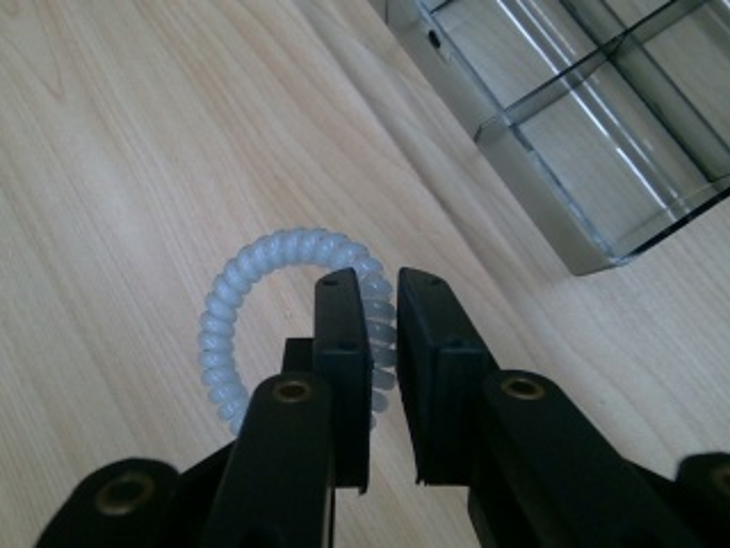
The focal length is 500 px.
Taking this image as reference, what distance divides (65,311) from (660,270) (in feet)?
0.761

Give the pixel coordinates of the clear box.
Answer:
(626, 126)

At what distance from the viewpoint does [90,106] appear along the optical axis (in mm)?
205

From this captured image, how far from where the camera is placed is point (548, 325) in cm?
18.8

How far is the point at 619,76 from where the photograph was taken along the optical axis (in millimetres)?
199

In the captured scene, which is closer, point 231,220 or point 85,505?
point 85,505

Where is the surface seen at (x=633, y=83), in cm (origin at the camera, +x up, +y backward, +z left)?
(7.4, -19.9, -10.4)

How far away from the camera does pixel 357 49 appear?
8.06 inches

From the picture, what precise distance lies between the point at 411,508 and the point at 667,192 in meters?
0.151

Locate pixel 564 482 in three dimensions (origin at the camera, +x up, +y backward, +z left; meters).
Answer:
(-0.022, -0.054, -0.021)

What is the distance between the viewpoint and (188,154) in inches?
7.89

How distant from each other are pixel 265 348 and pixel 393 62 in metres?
0.126

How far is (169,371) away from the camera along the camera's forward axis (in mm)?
189

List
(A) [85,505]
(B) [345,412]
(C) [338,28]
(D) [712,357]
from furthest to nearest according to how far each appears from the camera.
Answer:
(C) [338,28]
(D) [712,357]
(B) [345,412]
(A) [85,505]

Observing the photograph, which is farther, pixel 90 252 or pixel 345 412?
pixel 90 252

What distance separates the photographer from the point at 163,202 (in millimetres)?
198

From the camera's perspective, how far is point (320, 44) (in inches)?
8.09

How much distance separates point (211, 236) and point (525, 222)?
123 mm
